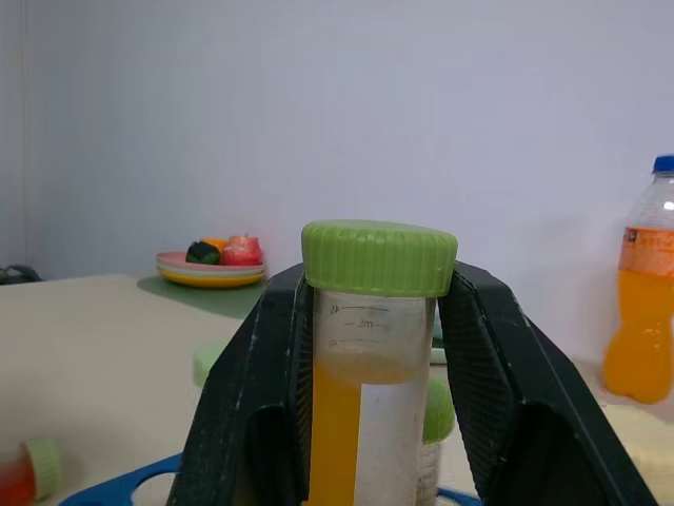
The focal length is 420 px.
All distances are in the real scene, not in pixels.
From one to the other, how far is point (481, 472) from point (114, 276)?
2.754ft

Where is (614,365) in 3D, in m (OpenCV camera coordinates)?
(0.293, 0.119, 0.432)

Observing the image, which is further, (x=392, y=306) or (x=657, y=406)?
(x=657, y=406)

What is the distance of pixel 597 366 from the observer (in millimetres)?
498

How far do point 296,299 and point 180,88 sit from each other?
96.1cm

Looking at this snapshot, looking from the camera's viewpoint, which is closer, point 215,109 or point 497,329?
point 497,329

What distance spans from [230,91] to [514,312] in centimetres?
86.2

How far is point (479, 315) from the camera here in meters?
0.073

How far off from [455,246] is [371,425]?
0.140 feet

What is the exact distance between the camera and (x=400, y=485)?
9.5cm

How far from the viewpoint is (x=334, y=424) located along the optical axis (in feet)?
0.303

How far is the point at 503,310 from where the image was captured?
73 mm

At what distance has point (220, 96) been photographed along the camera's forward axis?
2.770ft

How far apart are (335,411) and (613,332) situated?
53.4 cm

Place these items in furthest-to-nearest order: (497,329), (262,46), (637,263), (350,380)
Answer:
1. (262,46)
2. (637,263)
3. (350,380)
4. (497,329)

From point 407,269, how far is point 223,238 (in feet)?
2.727

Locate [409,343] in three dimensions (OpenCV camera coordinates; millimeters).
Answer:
(16, 19, 88)

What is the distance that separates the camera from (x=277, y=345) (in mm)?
66

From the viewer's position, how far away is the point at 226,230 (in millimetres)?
866

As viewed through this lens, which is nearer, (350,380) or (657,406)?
(350,380)

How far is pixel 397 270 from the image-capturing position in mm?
78

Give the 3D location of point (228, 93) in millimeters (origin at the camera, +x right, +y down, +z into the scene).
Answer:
(-214, -320, 834)

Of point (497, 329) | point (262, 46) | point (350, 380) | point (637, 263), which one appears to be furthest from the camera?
point (262, 46)
